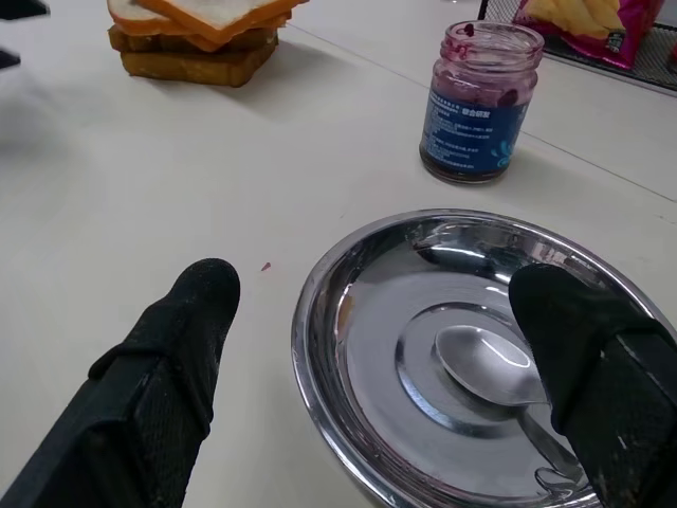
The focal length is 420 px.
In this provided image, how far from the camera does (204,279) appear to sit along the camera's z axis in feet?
0.29

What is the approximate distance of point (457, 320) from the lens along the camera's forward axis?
7.01 inches

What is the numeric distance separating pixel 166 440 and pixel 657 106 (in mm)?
443

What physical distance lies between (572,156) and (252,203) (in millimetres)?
223

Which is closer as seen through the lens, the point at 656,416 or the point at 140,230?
the point at 656,416

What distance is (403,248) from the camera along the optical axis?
0.20 m

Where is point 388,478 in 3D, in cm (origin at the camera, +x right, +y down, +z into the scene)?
(1.6, 6.6, 12.1)

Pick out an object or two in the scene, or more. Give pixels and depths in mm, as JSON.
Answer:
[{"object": "spoon", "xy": [497, 370], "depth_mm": 159}]

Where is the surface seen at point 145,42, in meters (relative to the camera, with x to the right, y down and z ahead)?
(-0.161, -0.181, 0.349)

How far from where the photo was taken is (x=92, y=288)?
0.632 ft

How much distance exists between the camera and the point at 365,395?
0.15m

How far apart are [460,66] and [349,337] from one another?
0.15m

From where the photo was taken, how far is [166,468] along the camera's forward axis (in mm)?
63

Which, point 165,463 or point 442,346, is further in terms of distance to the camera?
point 442,346

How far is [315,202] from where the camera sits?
242 millimetres

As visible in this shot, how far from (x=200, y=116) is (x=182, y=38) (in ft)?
0.27

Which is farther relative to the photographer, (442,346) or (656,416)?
(442,346)

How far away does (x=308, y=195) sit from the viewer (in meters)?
0.25
